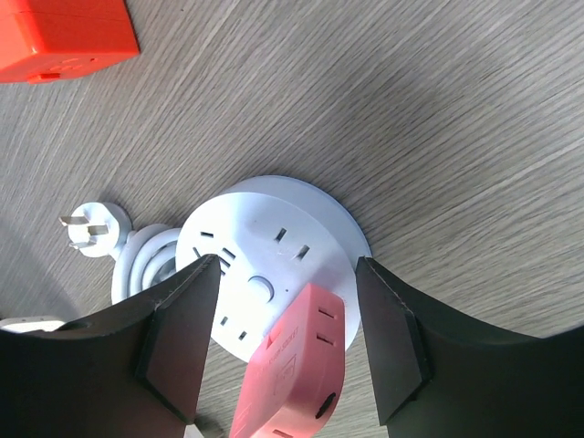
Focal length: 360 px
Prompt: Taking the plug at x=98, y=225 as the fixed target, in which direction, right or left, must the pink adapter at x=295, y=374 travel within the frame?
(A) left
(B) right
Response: A

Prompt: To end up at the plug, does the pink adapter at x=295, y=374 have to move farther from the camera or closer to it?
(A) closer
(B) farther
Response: B

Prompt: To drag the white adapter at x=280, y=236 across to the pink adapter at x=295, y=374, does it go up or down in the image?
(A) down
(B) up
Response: A

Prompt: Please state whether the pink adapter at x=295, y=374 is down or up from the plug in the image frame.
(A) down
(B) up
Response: A

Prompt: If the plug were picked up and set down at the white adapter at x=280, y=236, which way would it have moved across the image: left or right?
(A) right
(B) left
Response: A

